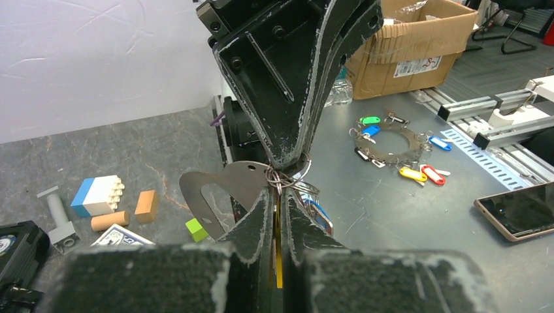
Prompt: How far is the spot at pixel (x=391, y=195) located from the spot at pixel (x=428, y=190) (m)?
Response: 0.068 metres.

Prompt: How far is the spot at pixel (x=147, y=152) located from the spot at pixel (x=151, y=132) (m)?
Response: 0.074 metres.

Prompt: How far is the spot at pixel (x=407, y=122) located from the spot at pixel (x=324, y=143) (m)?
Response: 0.209 metres.

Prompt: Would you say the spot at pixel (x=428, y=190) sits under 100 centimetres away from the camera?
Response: Yes.

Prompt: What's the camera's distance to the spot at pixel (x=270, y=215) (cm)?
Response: 10.3 centimetres.

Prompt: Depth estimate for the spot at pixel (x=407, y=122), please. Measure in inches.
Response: 25.4 inches.

